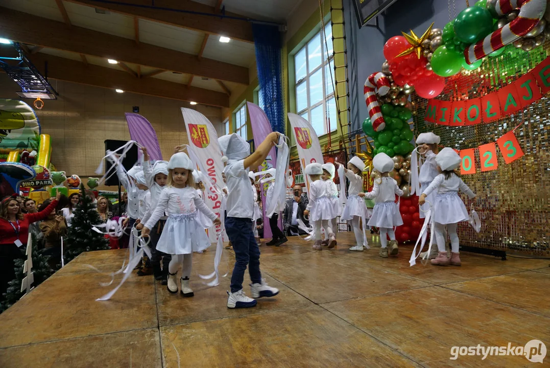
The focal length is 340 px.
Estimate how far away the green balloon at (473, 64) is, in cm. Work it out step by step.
Edges: (461, 63), (480, 65)
Real size ≈ 25.2 cm
Size in the image = √((480 - 461)² + (65 - 63)²) = 19 px
Distance from the camera = focal length · real size / size in the image = 340 · 25.2 / 19 = 450.9 cm
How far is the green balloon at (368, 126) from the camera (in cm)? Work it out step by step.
Edges: (365, 119), (372, 137)
Real size ≈ 35.6 cm
Size in the image = √((372 - 365)² + (137 - 119)²) = 19 px
Distance from the camera = focal length · real size / size in the image = 340 · 35.6 / 19 = 637.1 cm
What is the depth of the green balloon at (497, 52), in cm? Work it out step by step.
Edges: (488, 56), (505, 48)
Real size ≈ 24.7 cm
Size in the image = √((505 - 488)² + (56 - 48)²) = 19 px
Distance from the camera = focal length · real size / size in the image = 340 · 24.7 / 19 = 442.0 cm
